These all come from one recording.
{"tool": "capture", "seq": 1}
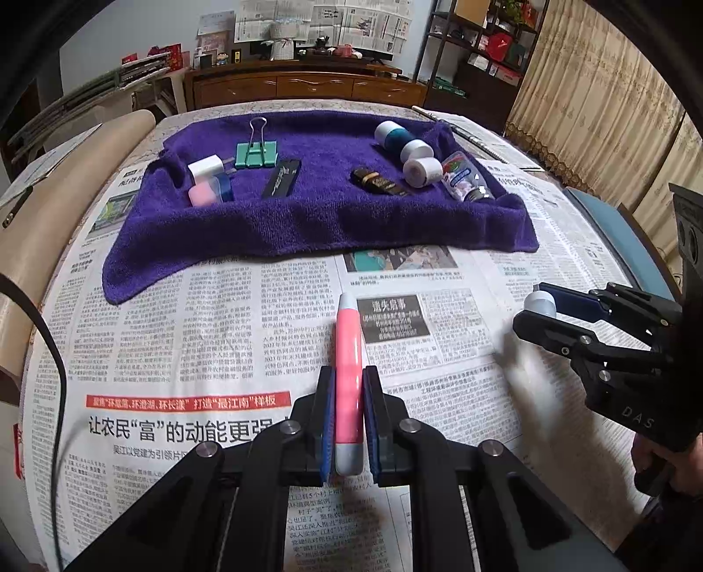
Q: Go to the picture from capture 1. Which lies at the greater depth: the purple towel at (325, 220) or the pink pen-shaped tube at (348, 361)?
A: the purple towel
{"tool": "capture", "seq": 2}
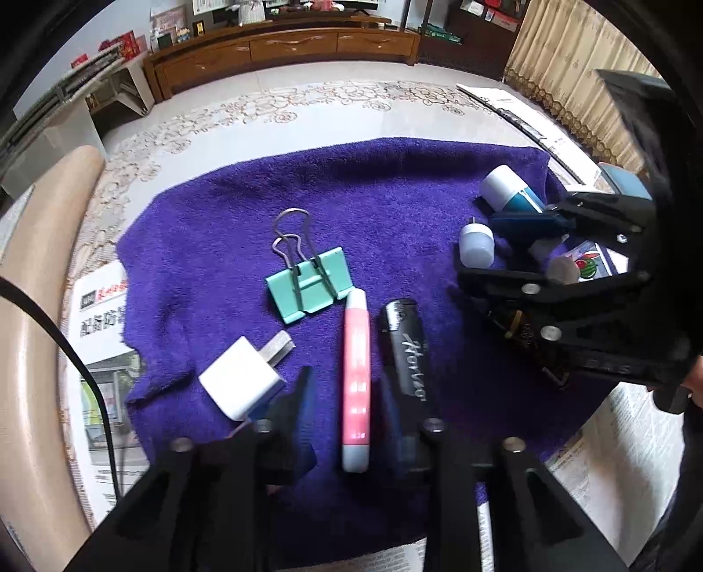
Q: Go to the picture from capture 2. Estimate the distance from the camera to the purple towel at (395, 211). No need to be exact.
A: ~17 centimeters
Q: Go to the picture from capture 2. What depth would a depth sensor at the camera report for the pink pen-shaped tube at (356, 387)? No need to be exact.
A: ~12 centimeters
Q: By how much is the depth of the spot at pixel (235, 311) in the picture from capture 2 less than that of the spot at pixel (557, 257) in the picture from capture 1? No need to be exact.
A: 10 centimeters
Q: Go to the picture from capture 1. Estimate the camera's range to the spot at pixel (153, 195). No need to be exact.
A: ~16 centimeters
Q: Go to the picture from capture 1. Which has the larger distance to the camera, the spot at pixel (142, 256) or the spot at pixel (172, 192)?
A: the spot at pixel (172, 192)
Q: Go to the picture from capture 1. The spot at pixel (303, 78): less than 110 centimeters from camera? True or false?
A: false
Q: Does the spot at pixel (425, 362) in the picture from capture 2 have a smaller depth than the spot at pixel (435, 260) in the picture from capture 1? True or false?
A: true
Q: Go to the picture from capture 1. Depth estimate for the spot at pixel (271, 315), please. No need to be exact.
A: ~15 centimeters
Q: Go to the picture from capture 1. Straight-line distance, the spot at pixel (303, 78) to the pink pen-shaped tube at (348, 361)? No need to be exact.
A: ~210 centimeters
